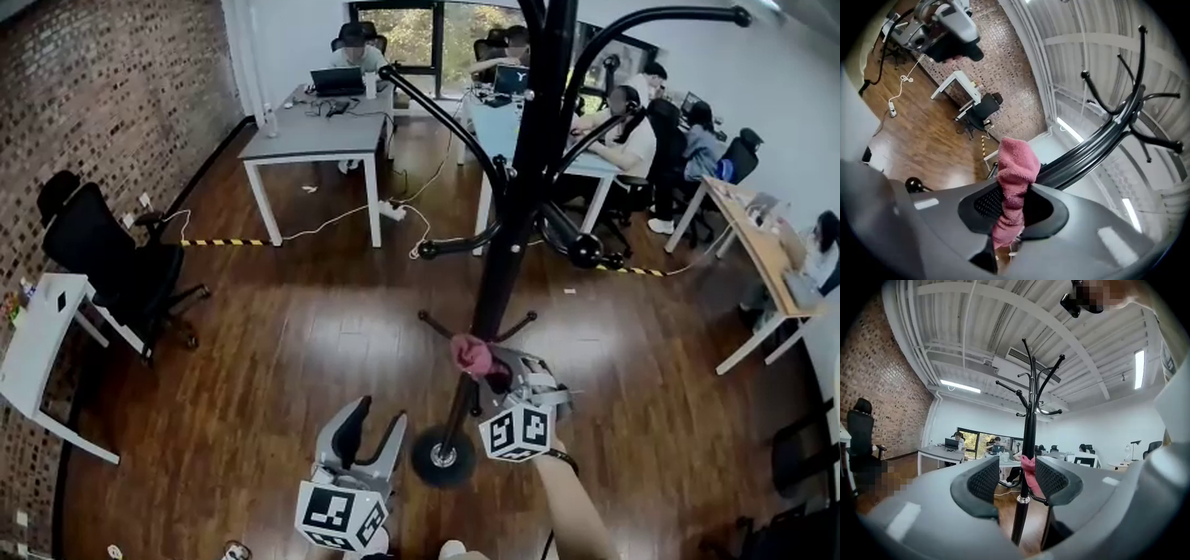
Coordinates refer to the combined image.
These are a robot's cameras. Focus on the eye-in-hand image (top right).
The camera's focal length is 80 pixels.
Question: Checking: how far is the surface at x=1009, y=127 from the surface at x=974, y=144?
[1] 1.56 metres [2] 7.28 metres [3] 0.72 metres [4] 3.37 metres
Answer: [1]

Question: Length of the straight line joining the surface at x=1077, y=74 and the surface at x=1008, y=69?
[1] 2.88 metres [2] 1.71 metres
Answer: [2]

Question: How far back from the lens is the surface at x=1077, y=74?
[1] 1.35 metres [2] 0.78 metres
Answer: [1]

